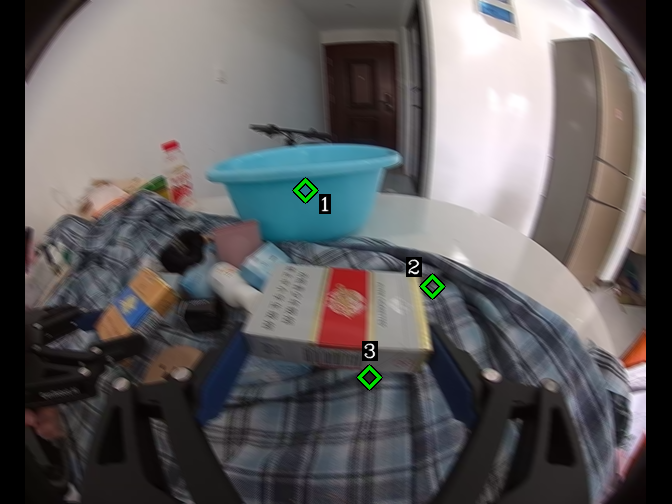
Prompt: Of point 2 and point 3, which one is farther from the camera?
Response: Point 2

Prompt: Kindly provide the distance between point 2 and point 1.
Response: 17.6 cm

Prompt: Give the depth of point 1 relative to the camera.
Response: 26.3 cm

